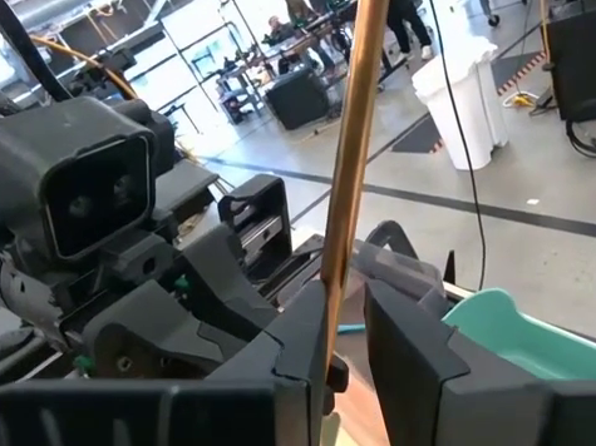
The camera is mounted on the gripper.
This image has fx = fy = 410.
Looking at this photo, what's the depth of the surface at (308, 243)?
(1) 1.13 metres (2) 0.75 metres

2

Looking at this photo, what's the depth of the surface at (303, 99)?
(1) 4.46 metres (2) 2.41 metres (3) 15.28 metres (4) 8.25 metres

1

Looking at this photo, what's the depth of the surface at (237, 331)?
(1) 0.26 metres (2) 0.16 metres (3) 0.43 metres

2

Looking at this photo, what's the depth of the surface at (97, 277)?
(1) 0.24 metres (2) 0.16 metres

2

